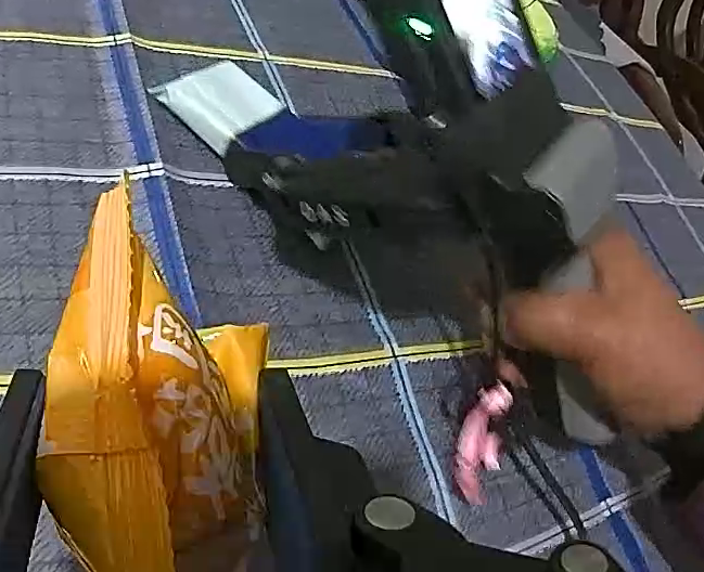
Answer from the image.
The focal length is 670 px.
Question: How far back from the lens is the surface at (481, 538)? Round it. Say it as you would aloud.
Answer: twenty-nine centimetres

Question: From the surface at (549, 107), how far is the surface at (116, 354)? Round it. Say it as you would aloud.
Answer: twenty-two centimetres

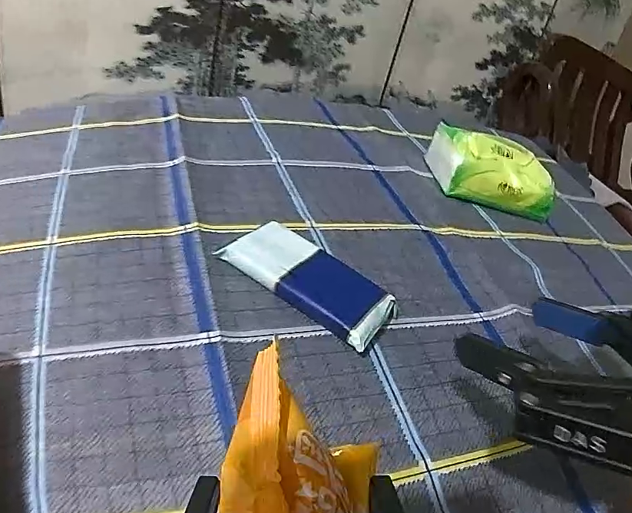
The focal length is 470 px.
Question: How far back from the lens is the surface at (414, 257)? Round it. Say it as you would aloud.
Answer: thirty-nine centimetres

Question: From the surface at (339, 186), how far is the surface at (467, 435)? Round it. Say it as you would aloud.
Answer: twenty-seven centimetres

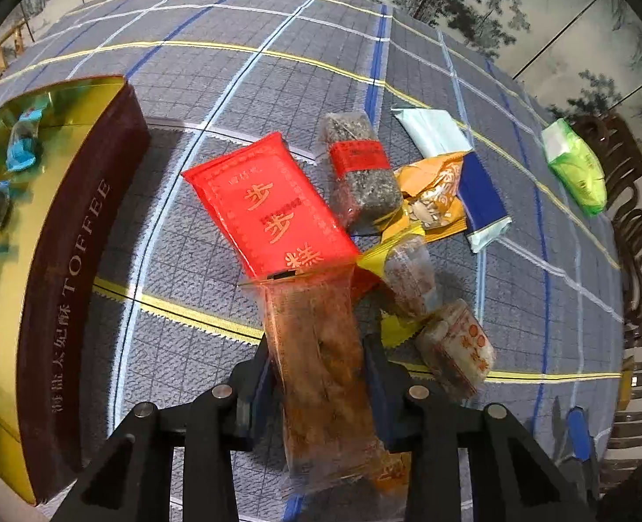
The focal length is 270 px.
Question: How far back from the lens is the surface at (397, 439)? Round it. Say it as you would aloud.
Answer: six centimetres

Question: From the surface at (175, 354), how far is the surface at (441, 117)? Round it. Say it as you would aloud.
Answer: twenty-five centimetres

